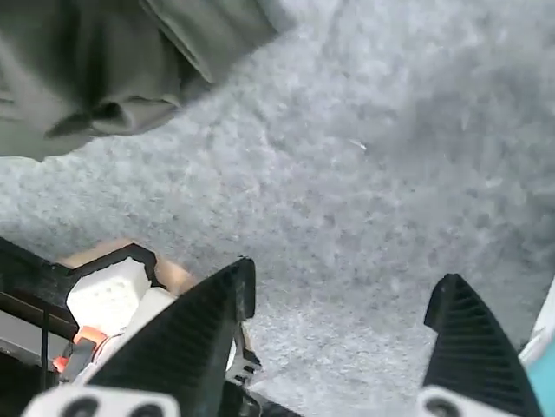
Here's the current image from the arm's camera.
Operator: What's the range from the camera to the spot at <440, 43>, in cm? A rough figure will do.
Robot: approximately 13 centimeters
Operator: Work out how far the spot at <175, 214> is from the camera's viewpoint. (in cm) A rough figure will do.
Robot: approximately 20 centimeters
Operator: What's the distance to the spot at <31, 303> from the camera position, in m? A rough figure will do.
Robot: approximately 0.27 meters
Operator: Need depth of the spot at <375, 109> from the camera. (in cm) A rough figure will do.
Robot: approximately 15 centimeters
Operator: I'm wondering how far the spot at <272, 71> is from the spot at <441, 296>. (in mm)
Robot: approximately 98 millimeters
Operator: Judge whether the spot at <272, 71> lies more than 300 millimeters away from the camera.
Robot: no
